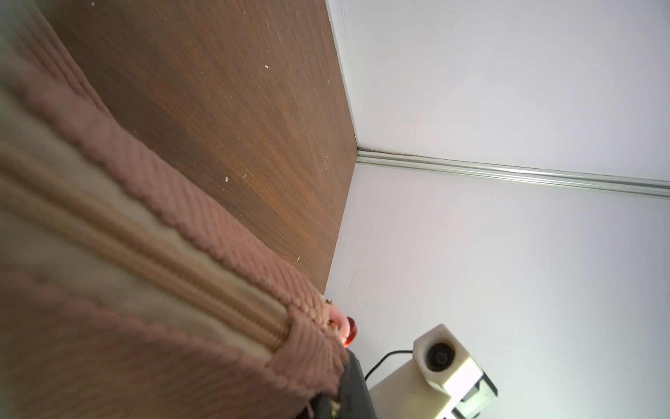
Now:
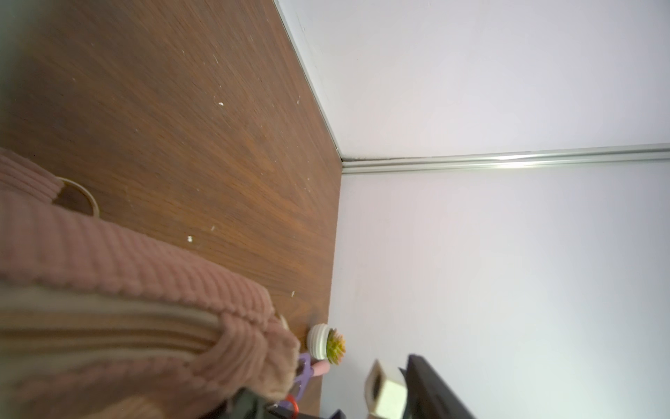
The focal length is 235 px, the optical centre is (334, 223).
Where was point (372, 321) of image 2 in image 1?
[364, 303]
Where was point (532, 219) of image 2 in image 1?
[531, 233]
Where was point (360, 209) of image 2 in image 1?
[368, 198]
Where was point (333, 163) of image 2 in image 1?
[350, 149]
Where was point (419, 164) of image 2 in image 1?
[432, 164]
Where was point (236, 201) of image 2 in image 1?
[265, 158]
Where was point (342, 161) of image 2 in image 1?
[358, 150]
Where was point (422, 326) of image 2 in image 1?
[411, 315]
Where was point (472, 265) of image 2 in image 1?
[467, 267]
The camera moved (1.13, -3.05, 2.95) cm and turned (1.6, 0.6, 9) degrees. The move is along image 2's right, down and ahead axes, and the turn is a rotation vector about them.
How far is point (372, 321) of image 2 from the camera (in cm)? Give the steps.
In image 1: (364, 303)
Lens distortion: small, but non-square pixels can throw off triangulation
Depth by eye ~ 62.6 cm
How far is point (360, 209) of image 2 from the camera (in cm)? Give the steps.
In image 1: (368, 198)
Lens distortion: small
With the camera's turn undone = (368, 198) rotated by (-1.6, -0.6, -9) degrees = (362, 200)
Parallax in y = 200 - 209 = -9 px, too small to triangulate
Depth by eye ~ 73.2 cm
